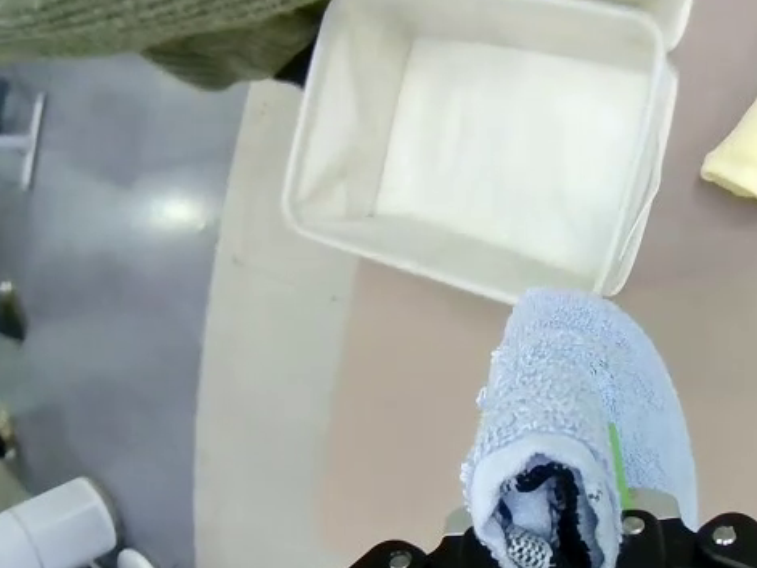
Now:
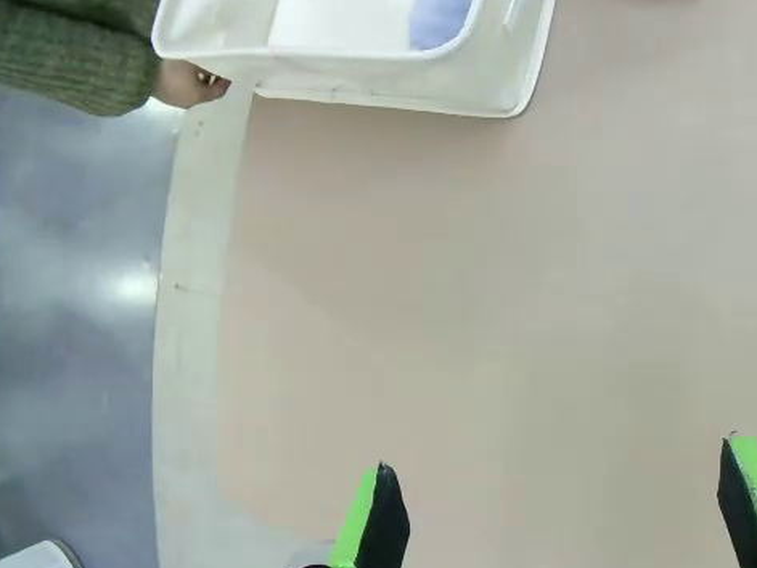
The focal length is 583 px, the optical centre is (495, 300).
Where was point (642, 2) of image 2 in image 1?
[730, 220]
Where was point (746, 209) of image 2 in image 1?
out of view
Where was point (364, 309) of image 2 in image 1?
[460, 429]
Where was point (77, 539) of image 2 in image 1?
[110, 477]
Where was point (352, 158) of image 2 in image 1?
[460, 306]
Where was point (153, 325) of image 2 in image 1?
[206, 290]
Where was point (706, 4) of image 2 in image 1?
out of view
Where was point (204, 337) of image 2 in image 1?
[258, 310]
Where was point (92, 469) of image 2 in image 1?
[133, 414]
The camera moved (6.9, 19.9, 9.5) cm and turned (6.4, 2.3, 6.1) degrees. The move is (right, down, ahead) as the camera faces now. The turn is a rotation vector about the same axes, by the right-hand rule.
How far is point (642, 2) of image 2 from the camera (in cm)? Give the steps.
Same point in image 1: (730, 220)
Lens distortion: too large to triangulate
Depth by eye ≈ 41.1 cm
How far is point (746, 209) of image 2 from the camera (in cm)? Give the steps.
Same point in image 1: out of view, so can't triangulate
Depth by eye ≈ 40.2 cm
